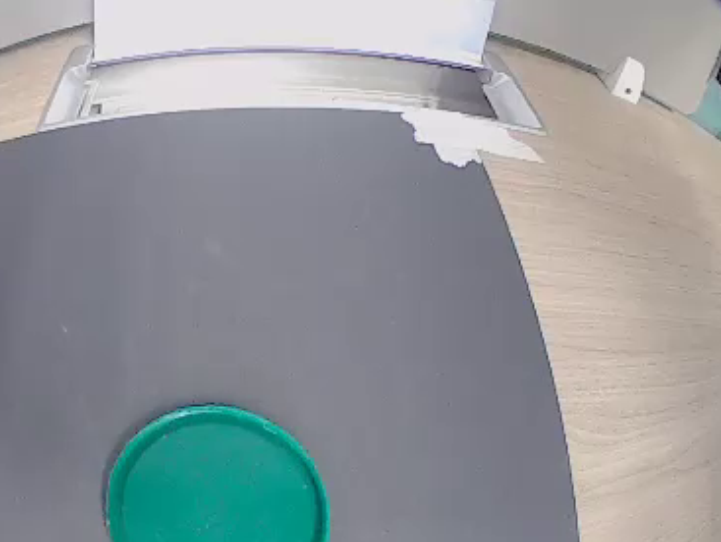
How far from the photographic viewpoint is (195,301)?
240mm

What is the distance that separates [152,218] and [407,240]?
12.8cm

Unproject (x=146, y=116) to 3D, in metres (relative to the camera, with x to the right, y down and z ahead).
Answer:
(-0.124, -0.098, 0.299)

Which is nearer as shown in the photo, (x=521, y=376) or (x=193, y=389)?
(x=193, y=389)

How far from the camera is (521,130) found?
1.186 ft

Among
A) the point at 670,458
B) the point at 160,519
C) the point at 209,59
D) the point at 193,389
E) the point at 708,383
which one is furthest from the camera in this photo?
the point at 209,59

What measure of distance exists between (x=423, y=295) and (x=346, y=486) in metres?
0.098

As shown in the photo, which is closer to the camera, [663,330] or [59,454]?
[59,454]

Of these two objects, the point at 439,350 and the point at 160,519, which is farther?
the point at 439,350

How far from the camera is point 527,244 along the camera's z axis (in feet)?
0.984

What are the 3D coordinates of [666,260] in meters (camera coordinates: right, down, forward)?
(0.228, -0.019, 0.333)

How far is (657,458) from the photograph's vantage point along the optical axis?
0.245 meters

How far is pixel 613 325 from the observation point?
28.6 cm

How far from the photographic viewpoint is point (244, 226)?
0.266 metres

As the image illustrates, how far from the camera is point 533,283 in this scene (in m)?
0.286

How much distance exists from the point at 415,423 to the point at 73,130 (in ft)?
0.844

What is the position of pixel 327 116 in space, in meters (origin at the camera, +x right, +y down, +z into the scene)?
(-0.018, -0.095, 0.323)

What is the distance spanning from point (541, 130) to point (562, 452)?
236 mm

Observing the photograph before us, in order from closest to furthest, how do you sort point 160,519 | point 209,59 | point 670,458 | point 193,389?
1. point 160,519
2. point 193,389
3. point 670,458
4. point 209,59

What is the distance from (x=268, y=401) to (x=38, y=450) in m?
0.104

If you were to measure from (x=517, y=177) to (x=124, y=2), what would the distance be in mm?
304

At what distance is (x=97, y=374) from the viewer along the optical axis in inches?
8.37

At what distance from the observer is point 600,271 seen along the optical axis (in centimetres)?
30.5
